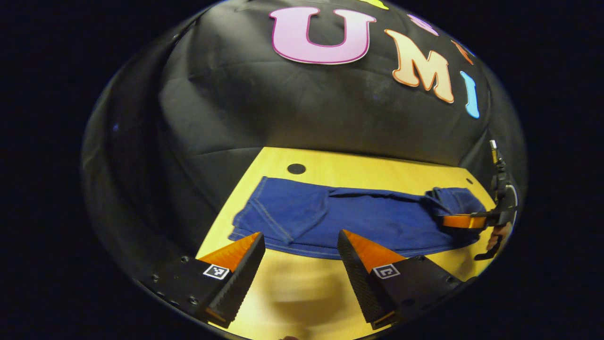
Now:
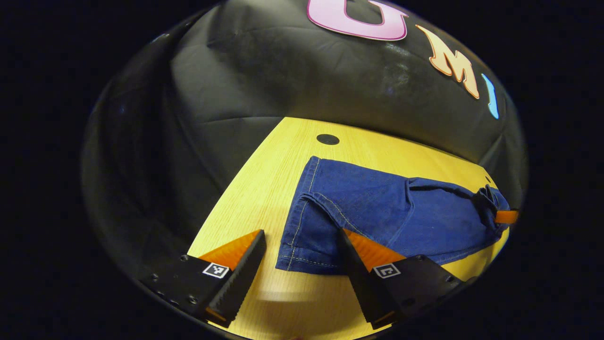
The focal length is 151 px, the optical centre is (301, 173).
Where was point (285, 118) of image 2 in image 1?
[264, 148]
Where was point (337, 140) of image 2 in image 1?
[304, 169]
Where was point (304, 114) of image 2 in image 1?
[280, 143]
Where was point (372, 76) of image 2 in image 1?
[334, 104]
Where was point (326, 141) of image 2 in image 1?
[295, 171]
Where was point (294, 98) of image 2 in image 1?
[269, 131]
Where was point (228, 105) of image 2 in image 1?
[214, 139]
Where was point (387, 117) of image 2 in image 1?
[353, 139]
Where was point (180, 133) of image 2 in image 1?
[176, 163]
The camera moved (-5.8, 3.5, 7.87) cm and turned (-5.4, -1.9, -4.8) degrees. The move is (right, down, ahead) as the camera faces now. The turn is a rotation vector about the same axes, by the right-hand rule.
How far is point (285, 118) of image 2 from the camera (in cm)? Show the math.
Match in image 1: (264, 148)
Lens distortion: too large to triangulate
Depth by eye ~ 45.6 cm
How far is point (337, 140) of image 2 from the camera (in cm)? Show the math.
Match in image 1: (304, 169)
Lens distortion: small
Without the rotation = (304, 169) rotated by (5.4, 1.9, 4.8) degrees = (310, 155)
Disparity in x = 310 - 337 = -27 px
Pixels from centre = 310 - 301 = 9 px
Depth = (focal length * move right - pixels from centre * move ahead) / disparity = (151 * (-5.8) - 9 * 7.87) / (-27) = (-875.8 - 70.83) / (-27) = -946.63 / (-27) = 35.1 cm
